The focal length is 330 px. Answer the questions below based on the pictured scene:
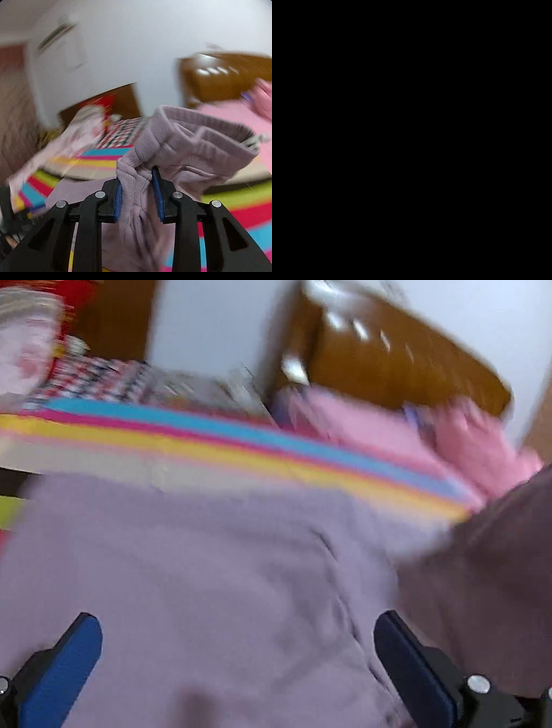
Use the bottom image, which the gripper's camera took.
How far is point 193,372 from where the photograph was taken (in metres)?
1.456

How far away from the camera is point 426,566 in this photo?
0.983ft

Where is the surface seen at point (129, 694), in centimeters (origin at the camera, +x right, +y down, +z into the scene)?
(-7.1, 9.5, 13.4)

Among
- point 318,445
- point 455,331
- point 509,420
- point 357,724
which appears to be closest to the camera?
point 357,724

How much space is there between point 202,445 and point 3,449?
0.248m

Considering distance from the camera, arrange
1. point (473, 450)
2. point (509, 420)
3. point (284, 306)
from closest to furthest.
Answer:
point (473, 450) < point (284, 306) < point (509, 420)

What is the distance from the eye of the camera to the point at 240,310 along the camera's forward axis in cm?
134.0

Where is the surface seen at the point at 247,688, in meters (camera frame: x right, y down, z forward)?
(-0.014, 0.101, 0.162)

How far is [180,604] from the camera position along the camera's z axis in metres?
0.192

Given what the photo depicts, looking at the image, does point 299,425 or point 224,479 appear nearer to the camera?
point 224,479

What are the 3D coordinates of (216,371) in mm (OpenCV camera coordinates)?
(-268, -633, 1489)

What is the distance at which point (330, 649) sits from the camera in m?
0.201

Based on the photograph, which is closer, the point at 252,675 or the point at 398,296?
the point at 252,675

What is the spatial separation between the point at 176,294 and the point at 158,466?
128.4cm

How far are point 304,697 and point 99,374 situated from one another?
129.5 cm

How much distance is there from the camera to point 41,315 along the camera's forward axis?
77.3 cm

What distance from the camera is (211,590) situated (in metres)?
0.208

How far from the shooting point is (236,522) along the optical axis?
0.890 ft

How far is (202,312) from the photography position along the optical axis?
4.271ft

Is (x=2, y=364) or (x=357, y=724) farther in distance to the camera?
(x=2, y=364)

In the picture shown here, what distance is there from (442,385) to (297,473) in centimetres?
169.4

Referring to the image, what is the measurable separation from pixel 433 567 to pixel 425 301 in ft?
6.092

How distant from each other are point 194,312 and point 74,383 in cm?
64.7
